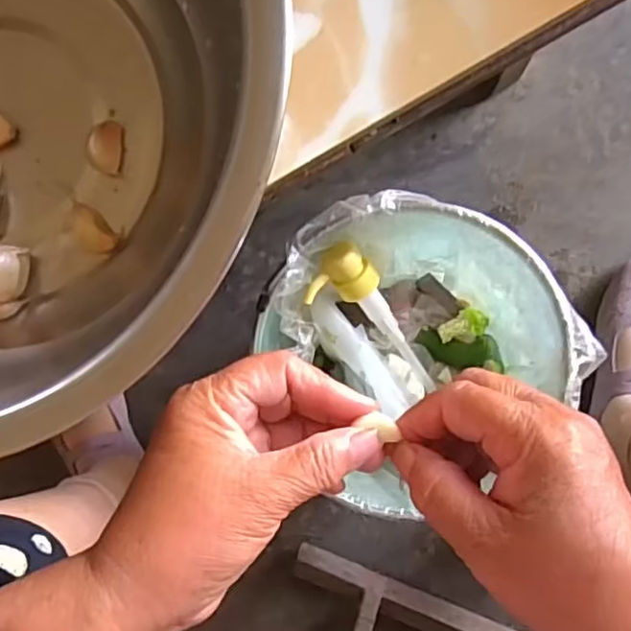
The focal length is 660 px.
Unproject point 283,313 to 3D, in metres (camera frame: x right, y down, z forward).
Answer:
(-0.024, 0.000, 0.475)

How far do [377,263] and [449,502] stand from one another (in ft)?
0.902

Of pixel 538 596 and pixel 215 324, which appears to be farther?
pixel 215 324

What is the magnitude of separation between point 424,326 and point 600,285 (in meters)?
0.189

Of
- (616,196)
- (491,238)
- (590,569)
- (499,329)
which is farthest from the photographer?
(616,196)

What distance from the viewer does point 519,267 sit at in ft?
1.514

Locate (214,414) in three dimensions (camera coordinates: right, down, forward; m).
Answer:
(-0.039, 0.038, 0.246)

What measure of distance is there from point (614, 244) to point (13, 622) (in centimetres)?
61.9

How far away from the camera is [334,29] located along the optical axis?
1.006 ft

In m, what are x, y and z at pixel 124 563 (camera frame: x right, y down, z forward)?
(-0.066, 0.085, 0.218)

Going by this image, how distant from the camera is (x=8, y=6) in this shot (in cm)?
31.3

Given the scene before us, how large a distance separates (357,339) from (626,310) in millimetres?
283

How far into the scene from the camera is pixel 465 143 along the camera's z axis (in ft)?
2.231

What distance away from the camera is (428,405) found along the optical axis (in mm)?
257

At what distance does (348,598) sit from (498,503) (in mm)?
467

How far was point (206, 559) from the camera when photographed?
222 mm

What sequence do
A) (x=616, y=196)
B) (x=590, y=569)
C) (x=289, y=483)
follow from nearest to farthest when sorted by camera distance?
(x=590, y=569) → (x=289, y=483) → (x=616, y=196)

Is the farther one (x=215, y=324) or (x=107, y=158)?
(x=215, y=324)

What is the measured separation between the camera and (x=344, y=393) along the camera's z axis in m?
0.263

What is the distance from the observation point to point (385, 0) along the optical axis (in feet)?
1.000

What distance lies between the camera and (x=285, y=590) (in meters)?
0.664

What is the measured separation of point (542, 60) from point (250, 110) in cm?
54.2
